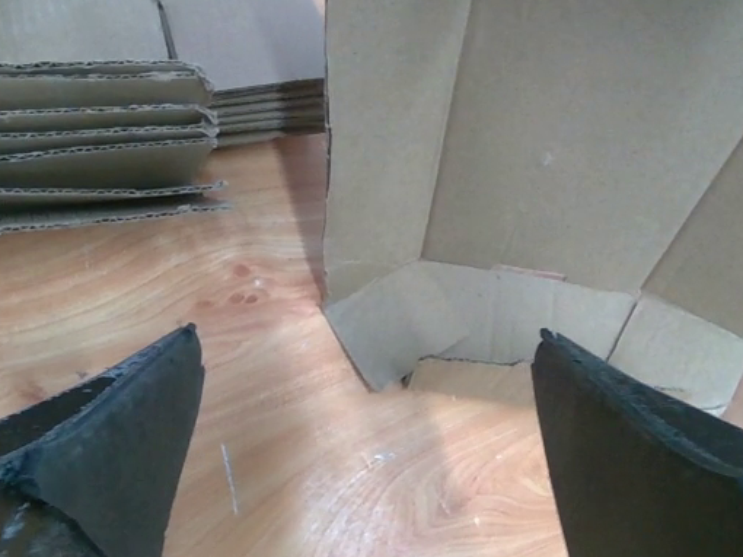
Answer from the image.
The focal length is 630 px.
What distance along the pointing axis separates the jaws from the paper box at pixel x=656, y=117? ~6.7 cm
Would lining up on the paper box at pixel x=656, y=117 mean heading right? Yes
